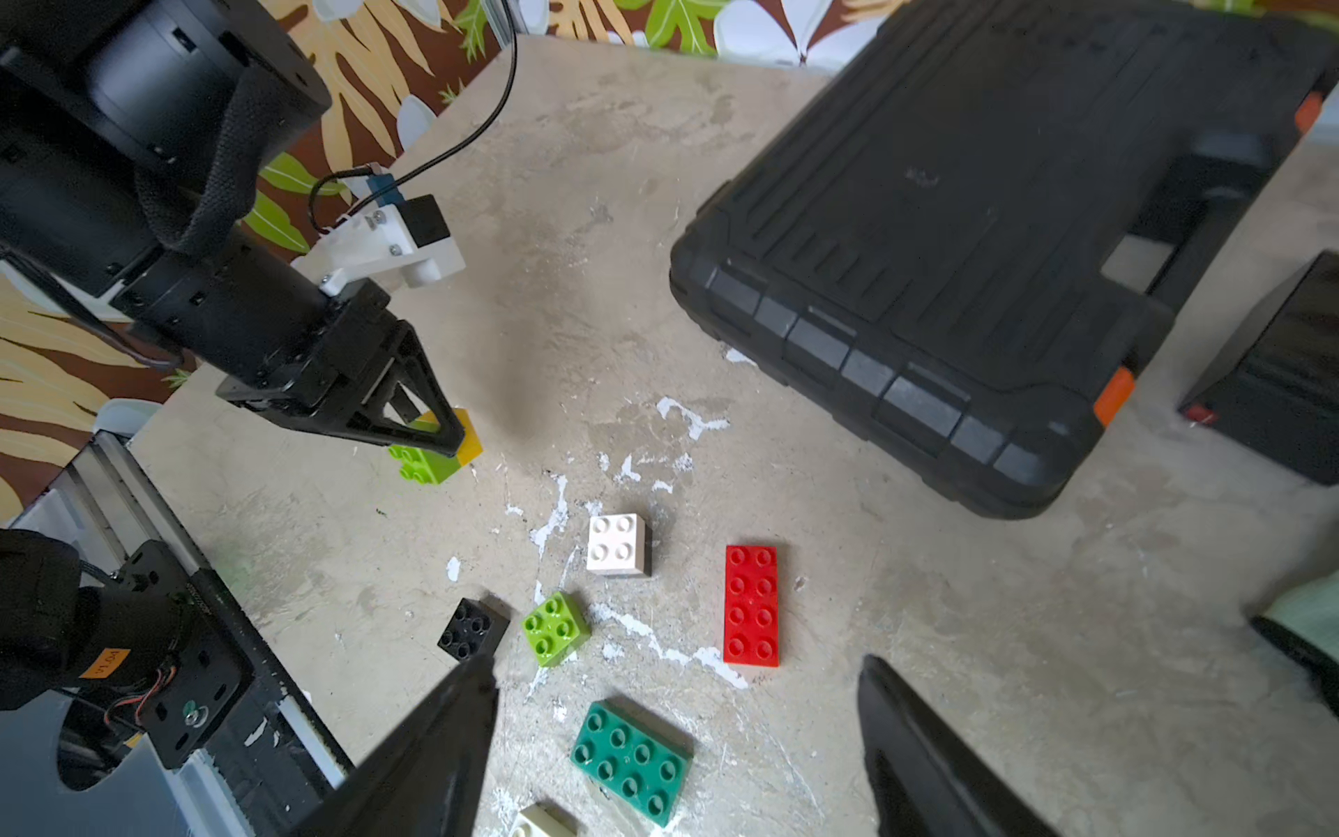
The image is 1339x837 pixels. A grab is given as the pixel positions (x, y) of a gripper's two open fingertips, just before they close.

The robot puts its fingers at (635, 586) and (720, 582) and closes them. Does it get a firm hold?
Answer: No

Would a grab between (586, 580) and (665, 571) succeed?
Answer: Yes

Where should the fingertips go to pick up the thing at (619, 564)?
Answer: [[595, 504], [663, 606]]

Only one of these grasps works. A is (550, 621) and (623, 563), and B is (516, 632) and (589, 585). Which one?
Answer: B

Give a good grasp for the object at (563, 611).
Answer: [[527, 657], [593, 602]]

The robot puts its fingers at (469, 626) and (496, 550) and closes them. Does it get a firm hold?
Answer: No

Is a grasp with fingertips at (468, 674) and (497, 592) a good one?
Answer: Yes

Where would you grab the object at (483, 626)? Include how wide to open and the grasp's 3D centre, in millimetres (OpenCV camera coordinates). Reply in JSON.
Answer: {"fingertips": [[469, 674], [490, 586]], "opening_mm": 54, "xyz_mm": [-130, 139, 330]}

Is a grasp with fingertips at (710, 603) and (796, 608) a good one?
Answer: Yes

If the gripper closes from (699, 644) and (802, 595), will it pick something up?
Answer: Yes

